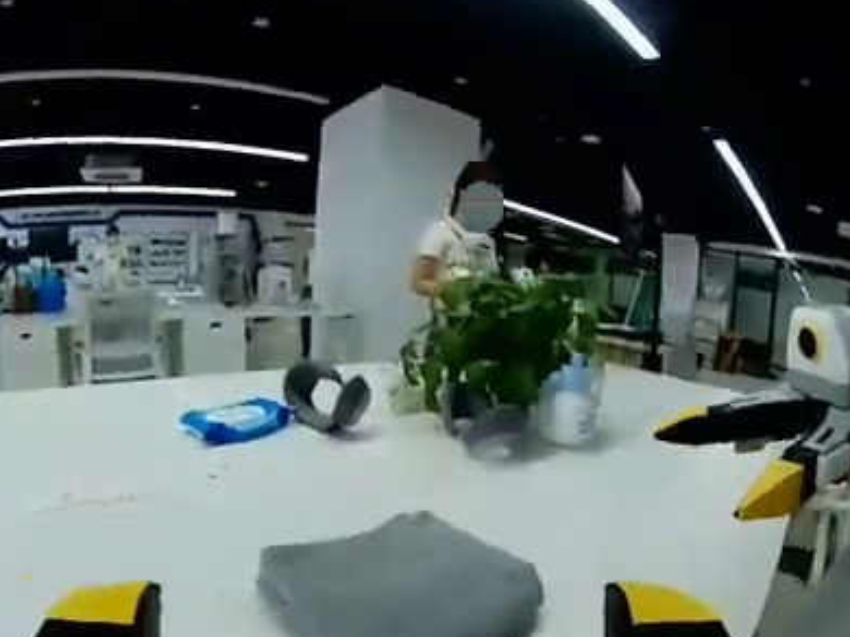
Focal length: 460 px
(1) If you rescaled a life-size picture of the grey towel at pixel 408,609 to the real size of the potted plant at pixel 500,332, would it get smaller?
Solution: no
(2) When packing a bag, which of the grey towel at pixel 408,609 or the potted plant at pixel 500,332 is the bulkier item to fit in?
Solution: the potted plant
